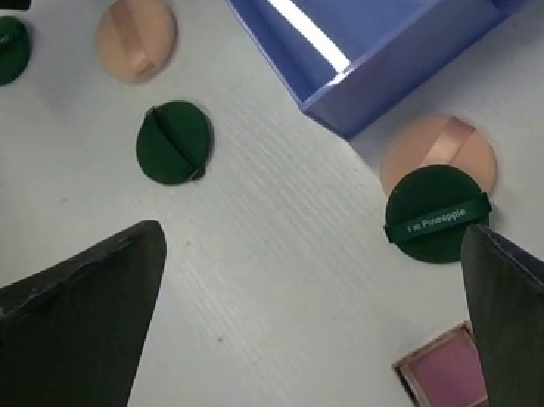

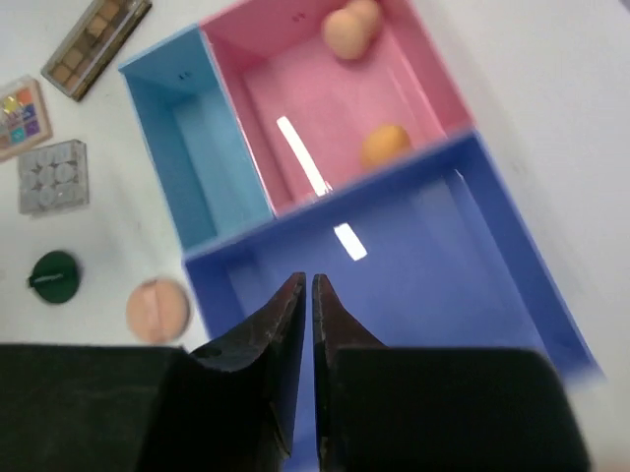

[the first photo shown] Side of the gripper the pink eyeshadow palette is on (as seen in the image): right
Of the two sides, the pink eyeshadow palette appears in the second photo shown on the left.
